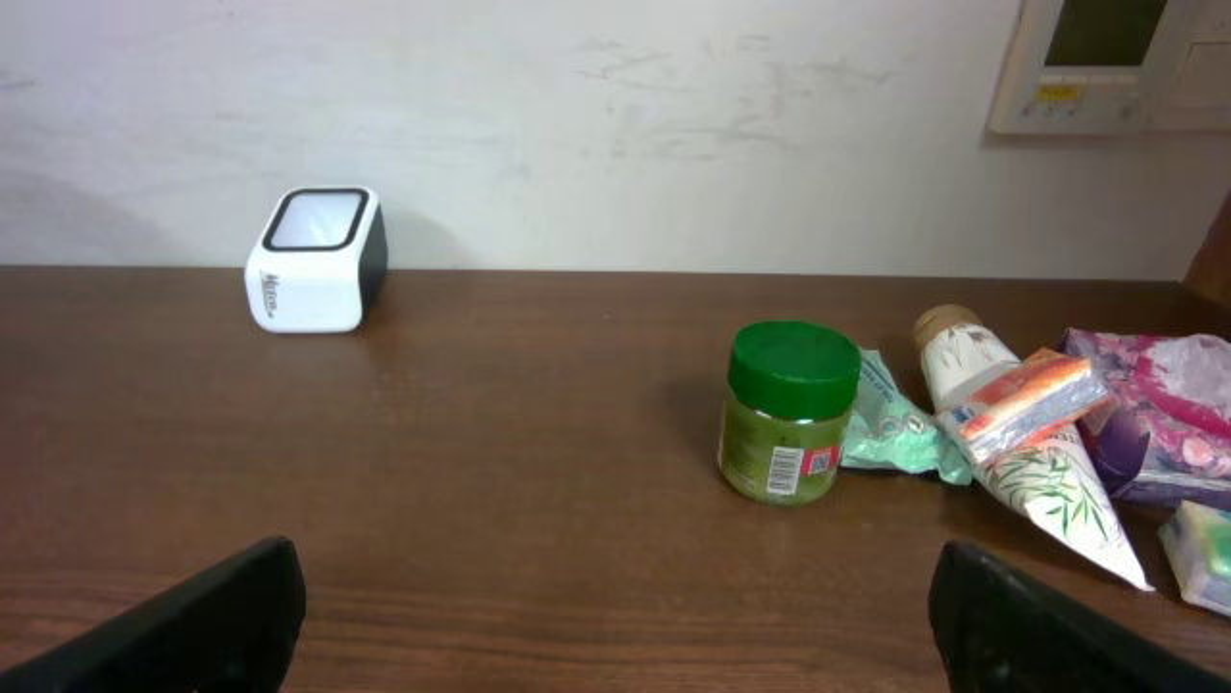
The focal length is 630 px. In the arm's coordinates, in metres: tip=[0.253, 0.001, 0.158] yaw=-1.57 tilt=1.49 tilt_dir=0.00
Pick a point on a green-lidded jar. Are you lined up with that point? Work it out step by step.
Green-lidded jar: pixel (793, 374)
Where the gripper would land if it went straight down: below the picture
Gap right in the picture ≈ 0.090 m
Gap up in the picture ≈ 0.196 m
Picture right, in the arm's axes = (cos(yaw), sin(yaw)) = (cos(-1.57), sin(-1.57)) = (0.001, -1.000)
Picture up, in the arm's axes = (-sin(yaw), cos(yaw)) = (1.000, 0.001)
Move = gap right × picture right + gap up × picture up = 0.090 × (0.001, -1.000) + 0.196 × (1.000, 0.001) = (0.196, -0.090) m
Goal = tip + move = (0.253, 0.001) + (0.196, -0.090) = (0.449, -0.089) m
Distance to move = √(0.196² + (-0.090)²) = 0.216 m
Lined up (within 0.02 m)? 0.216 ≥ 0.02, so no
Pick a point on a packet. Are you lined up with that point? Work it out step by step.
Packet: pixel (899, 441)
Where the gripper would land if it went straight down: below the picture
Gap right in the picture ≈ 0.161 m
Gap up in the picture ≈ 0.213 m
Picture right, in the arm's axes = (cos(yaw), sin(yaw)) = (cos(-1.57), sin(-1.57)) = (0.001, -1.000)
Picture up, in the arm's axes = (-sin(yaw), cos(yaw)) = (1.000, 0.001)
Move = gap right × picture right + gap up × picture up = 0.161 × (0.001, -1.000) + 0.213 × (1.000, 0.001) = (0.213, -0.161) m
Goal = tip + move = (0.253, 0.001) + (0.213, -0.161) = (0.466, -0.160) m
Distance to move = √(0.213² + (-0.161)²) = 0.267 m
Lined up (within 0.02 m)? 0.267 ≥ 0.02, so no
